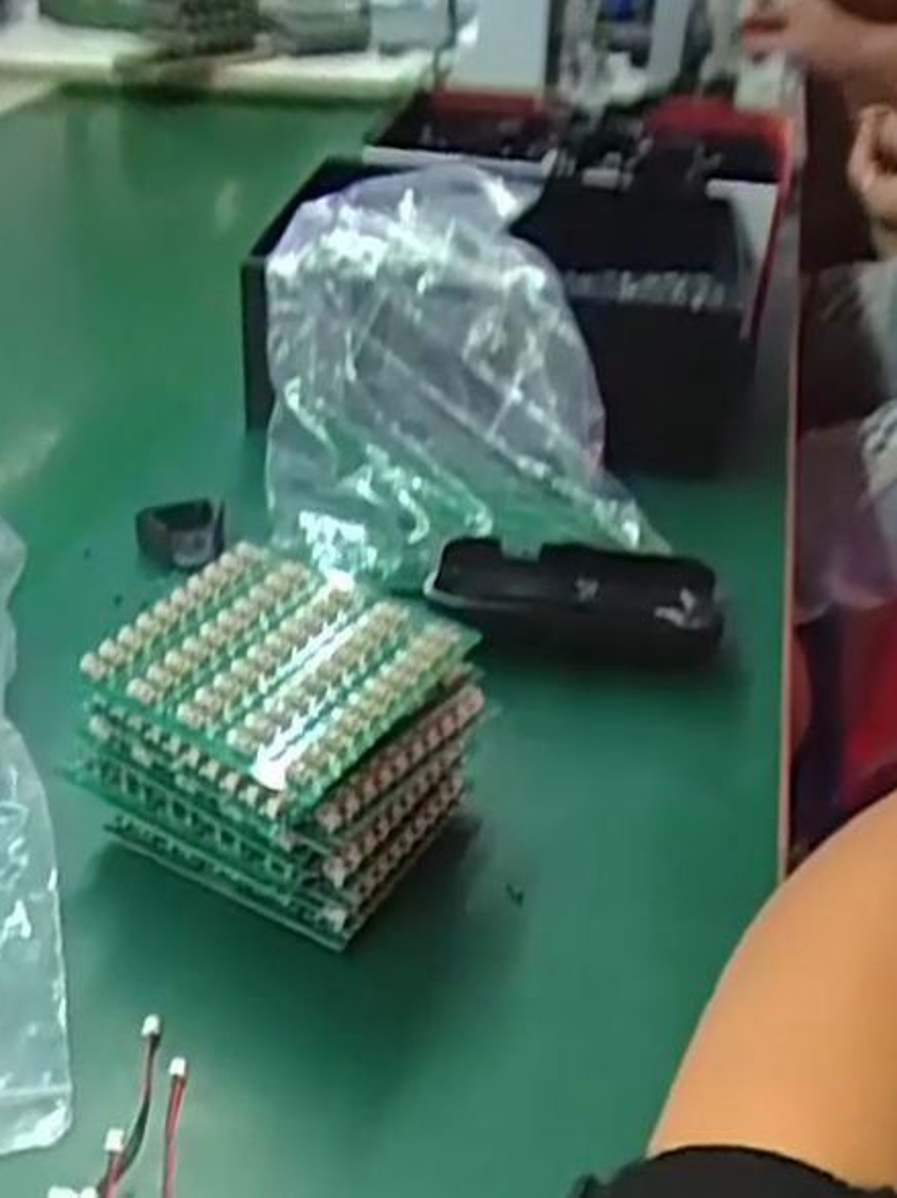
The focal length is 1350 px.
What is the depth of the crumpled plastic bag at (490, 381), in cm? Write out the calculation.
Edges: (416, 170), (416, 595)
True size ≈ 18.8 cm
Size in the image = 595 - 170 = 425 px
Distance = focal length * true size / size in the image = 1350 * 18.8 / 425 = 59.7 cm
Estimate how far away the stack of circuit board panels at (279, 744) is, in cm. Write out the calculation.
Edges: (81, 657), (437, 834)
True size ≈ 12.0 cm
Size in the image = sqrt((437 - 81)^2 + (834 - 657)^2) = 398 px
Distance = focal length * true size / size in the image = 1350 * 12.0 / 398 = 40.7 cm
